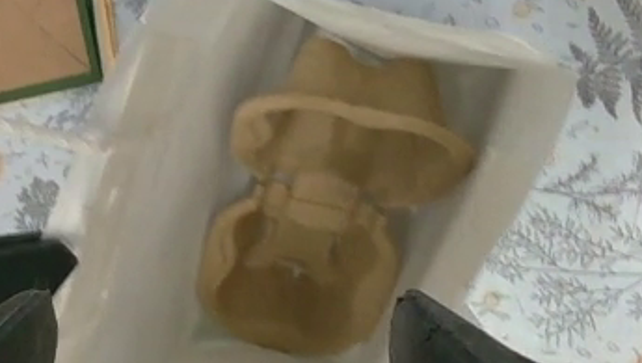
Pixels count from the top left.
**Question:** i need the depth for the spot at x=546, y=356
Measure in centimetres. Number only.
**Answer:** 48

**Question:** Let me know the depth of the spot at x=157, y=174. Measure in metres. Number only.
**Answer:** 0.26

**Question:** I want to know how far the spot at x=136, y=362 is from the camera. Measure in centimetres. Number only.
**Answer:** 29

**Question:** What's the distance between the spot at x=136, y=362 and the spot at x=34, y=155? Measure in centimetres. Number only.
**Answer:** 37

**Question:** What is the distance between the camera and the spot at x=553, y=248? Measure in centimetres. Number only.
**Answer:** 48

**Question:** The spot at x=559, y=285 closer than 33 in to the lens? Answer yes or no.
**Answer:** yes

